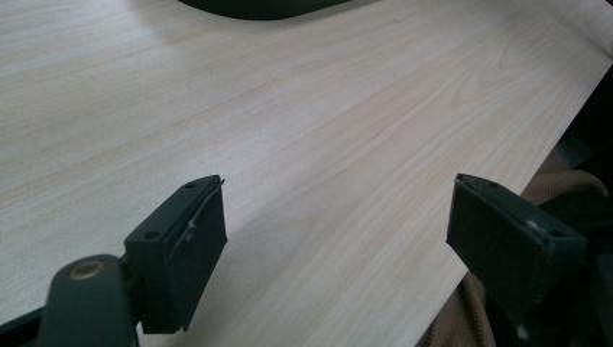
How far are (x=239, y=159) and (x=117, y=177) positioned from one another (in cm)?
5.1

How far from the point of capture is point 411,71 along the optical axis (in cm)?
22.2

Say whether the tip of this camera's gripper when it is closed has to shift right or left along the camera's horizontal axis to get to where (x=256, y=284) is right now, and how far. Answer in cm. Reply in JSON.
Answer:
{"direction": "left", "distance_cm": 3.0}

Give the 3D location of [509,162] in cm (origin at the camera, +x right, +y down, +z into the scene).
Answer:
(13.8, -0.8, 21.2)

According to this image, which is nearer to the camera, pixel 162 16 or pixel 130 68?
pixel 130 68

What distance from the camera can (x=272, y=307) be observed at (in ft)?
0.416

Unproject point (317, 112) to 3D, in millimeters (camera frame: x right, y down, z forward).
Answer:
(6, -35, 179)

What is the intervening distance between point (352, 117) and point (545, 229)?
12.9 centimetres

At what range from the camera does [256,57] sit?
183mm

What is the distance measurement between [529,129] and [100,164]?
278 mm

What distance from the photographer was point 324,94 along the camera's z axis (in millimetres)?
186

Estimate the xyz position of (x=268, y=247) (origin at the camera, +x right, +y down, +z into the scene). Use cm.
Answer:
(-1.7, 3.2, 13.6)

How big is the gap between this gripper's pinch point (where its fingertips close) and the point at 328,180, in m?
0.048

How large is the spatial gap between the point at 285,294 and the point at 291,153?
0.222 ft

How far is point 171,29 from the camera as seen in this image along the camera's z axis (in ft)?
0.563

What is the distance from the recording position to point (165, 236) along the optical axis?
0.064m

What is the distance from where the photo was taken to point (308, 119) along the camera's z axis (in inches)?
6.87

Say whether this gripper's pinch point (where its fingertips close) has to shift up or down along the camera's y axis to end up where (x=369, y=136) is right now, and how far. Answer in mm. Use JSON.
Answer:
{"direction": "up", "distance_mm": 29}

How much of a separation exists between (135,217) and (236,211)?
40 mm

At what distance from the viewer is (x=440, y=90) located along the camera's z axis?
0.223 meters

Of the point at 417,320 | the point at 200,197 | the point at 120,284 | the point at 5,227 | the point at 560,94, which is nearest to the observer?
the point at 120,284

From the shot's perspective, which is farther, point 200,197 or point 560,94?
point 560,94

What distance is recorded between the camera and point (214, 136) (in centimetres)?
15.2

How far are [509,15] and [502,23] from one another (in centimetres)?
2.5

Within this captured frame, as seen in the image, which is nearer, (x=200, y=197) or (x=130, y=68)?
(x=200, y=197)

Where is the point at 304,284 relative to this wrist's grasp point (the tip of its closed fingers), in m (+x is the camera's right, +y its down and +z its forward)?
(-0.011, 0.040, 0.021)

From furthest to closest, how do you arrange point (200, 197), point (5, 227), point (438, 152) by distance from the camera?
point (438, 152) → point (5, 227) → point (200, 197)
